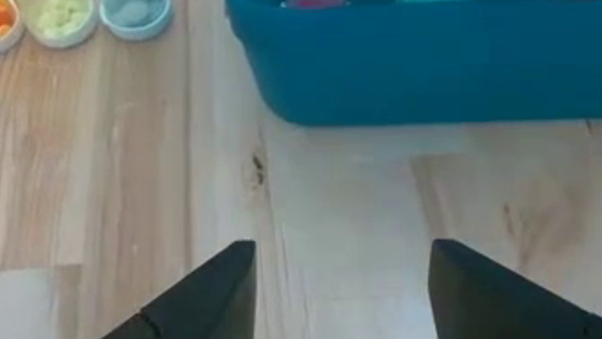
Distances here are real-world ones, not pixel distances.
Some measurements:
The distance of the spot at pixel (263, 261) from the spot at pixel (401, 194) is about 51 mm.
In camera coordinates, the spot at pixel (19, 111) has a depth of 216 mm.
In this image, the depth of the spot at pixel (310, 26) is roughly 157 mm.
